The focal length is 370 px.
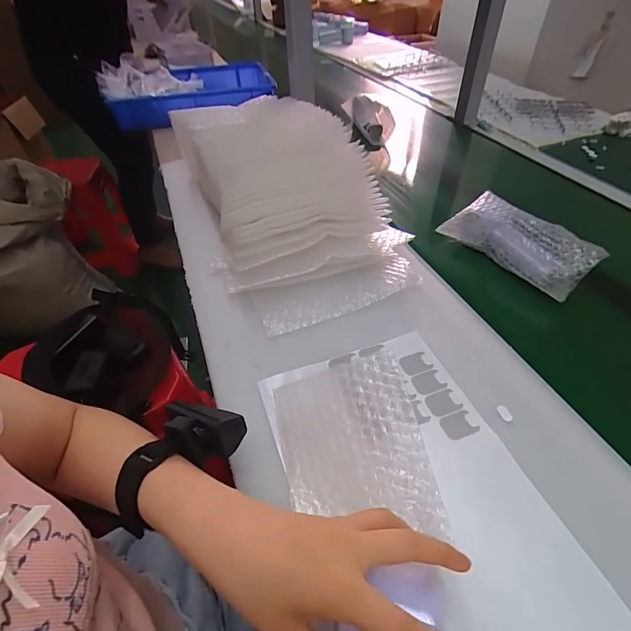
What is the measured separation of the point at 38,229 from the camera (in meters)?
1.257

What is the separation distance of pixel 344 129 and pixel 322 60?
119.3 cm

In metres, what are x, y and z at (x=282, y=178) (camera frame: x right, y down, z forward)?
(-0.045, -0.183, 0.496)

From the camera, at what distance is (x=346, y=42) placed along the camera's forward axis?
1608 mm

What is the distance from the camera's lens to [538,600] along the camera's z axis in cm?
26.3

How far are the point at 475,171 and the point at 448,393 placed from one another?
28.34 inches

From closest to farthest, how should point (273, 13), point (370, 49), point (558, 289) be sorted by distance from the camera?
point (558, 289), point (370, 49), point (273, 13)

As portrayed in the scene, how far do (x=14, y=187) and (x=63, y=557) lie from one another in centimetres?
155.1

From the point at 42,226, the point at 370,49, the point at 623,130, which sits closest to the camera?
the point at 623,130

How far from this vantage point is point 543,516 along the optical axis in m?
0.295

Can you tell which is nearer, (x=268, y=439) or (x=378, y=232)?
(x=268, y=439)

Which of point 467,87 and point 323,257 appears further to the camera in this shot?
point 467,87

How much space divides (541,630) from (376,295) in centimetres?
33.5

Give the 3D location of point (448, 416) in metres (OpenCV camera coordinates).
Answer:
(0.131, 0.099, 0.364)

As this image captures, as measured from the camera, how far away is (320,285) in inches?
19.40

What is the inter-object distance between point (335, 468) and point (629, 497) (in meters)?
0.243

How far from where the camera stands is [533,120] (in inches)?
35.09

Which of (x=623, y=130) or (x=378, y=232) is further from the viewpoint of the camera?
(x=623, y=130)

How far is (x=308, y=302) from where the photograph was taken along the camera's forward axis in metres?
0.471

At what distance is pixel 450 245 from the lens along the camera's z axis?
610mm

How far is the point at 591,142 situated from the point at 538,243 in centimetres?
54.1

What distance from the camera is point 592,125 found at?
0.864 meters

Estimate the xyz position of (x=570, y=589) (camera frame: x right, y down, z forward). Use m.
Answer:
(0.181, 0.195, 0.264)
